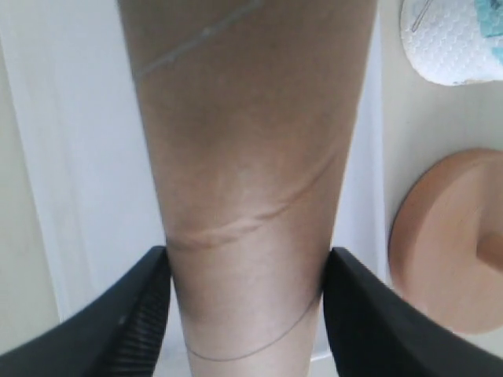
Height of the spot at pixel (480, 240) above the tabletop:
2 cm
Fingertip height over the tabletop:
11 cm
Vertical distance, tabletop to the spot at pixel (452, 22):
4 cm
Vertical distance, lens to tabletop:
22 cm
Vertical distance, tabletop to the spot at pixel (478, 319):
2 cm
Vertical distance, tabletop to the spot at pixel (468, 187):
2 cm
